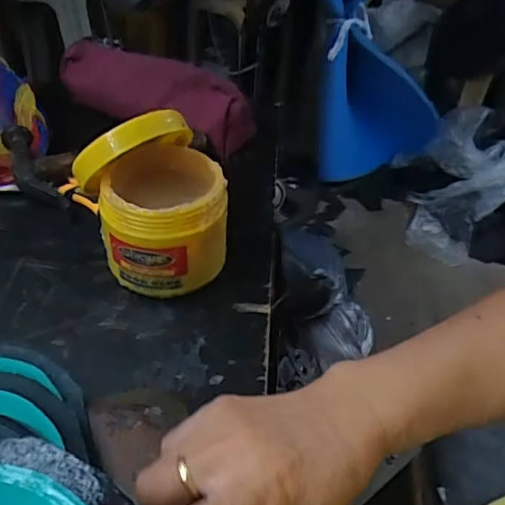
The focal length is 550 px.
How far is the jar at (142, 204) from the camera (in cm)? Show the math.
Edge pixels: (108, 131), (208, 283)
Real size ≈ 13.9 cm
Apparent size = √((208 - 108)² + (283 - 131)²) = 182 px
Distance from the camera = focal length · real size / apparent size = 550 · 13.9 / 182 = 42.0 cm
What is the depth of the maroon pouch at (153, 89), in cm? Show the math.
Edge pixels: (62, 55), (256, 130)
Real size ≈ 23.0 cm
Apparent size = √((256 - 62)² + (130 - 55)²) = 208 px
Distance from the camera = focal length · real size / apparent size = 550 · 23.0 / 208 = 60.8 cm
